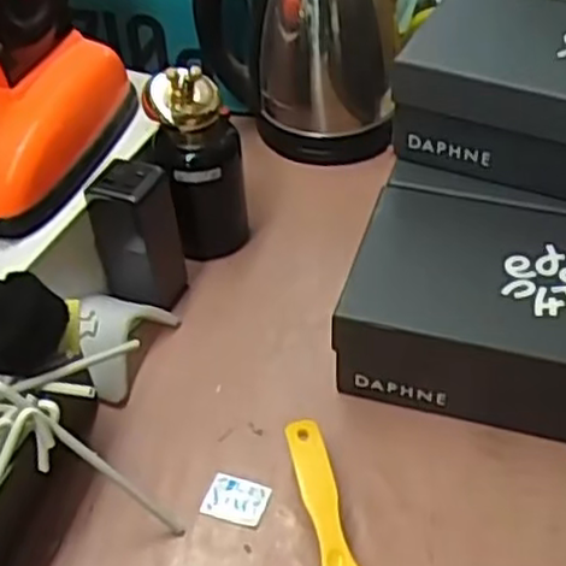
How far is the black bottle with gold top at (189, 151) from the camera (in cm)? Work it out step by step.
Opposite edges: (170, 67), (232, 254)
Real size ≈ 17.2 cm
Size in the image = √((232 - 170)² + (254 - 67)²) = 197 px
Focal length ≈ 860 px
Distance = focal length · real size / size in the image = 860 · 17.2 / 197 = 75.1 cm
